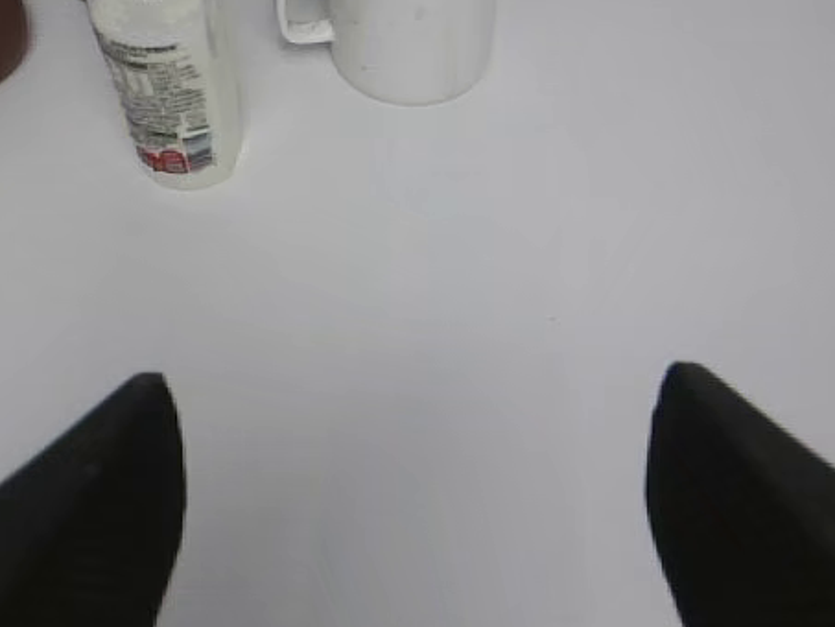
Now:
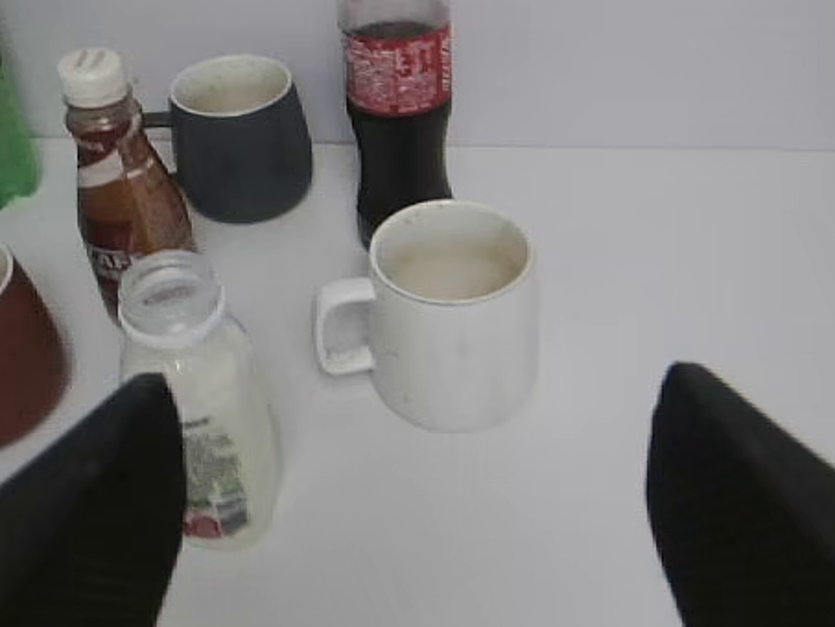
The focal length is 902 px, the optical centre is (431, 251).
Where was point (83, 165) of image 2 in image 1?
out of view
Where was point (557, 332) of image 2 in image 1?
[513, 23]
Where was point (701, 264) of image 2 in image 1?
out of view
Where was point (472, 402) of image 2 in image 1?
[428, 73]
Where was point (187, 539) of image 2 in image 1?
[157, 178]
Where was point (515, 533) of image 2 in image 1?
[461, 188]
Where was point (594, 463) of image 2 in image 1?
[538, 135]
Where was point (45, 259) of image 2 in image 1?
out of view
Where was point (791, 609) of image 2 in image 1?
on the gripper
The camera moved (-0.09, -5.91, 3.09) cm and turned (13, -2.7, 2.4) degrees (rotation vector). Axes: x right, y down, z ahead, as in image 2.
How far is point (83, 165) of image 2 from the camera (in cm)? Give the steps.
In image 1: out of view, so can't triangulate
Depth by eye ≈ 45.9 cm
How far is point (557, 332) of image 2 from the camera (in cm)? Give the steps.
In image 1: (513, 23)
Lens distortion: small
With the camera's turn undone = (513, 23) rotated by (-13, 2.7, -2.4) degrees = (548, 228)
Disparity in y = 228 - 332 = -104 px
Pixels from centre = 228 - 251 = -23 px
Depth = (focal length × move down - pixels from centre × move ahead) / disparity = (902 × (-5.91) - (-23) × 3.09) / (-104) = (-5330.82 - (-71.07)) / (-104) = -5259.75 / (-104) = 50.6 cm
